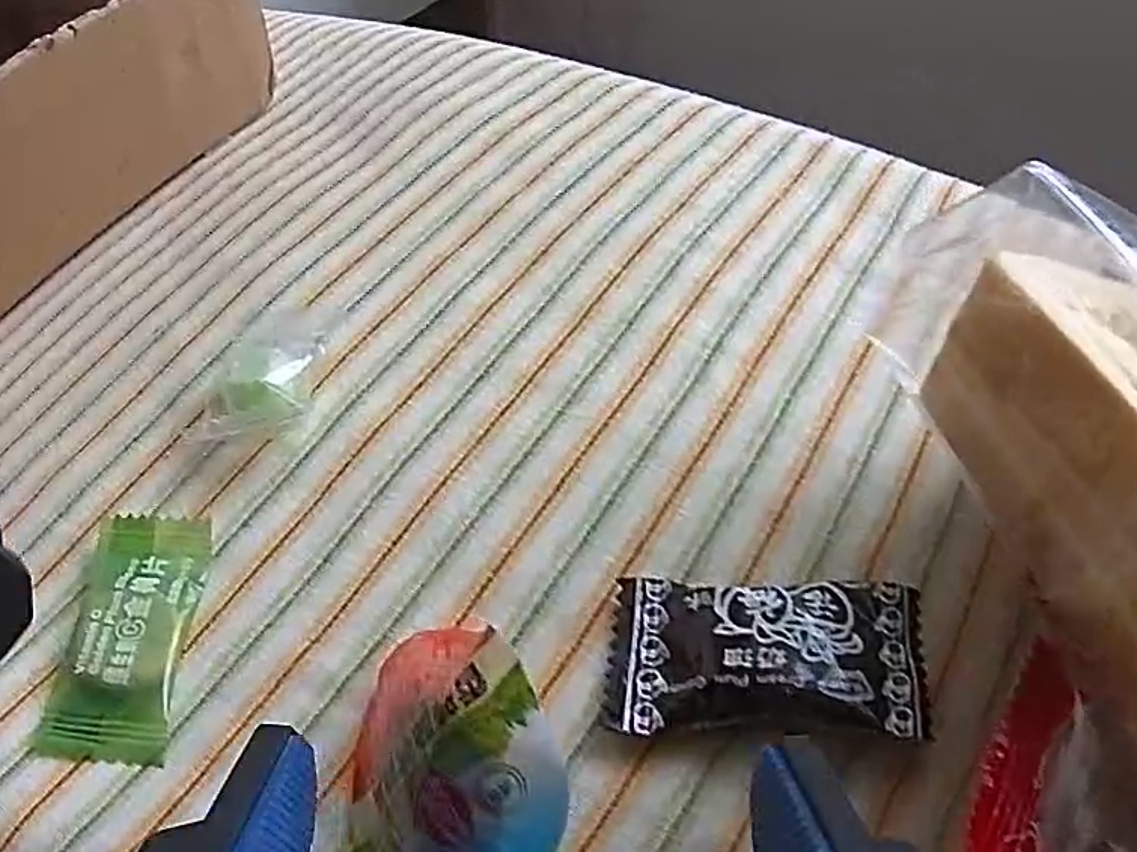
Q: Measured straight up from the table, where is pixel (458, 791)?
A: about 21 millimetres
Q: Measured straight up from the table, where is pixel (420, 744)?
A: about 22 millimetres
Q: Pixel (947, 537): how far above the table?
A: about 0 millimetres
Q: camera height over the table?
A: about 132 millimetres
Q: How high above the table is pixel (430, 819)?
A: about 18 millimetres
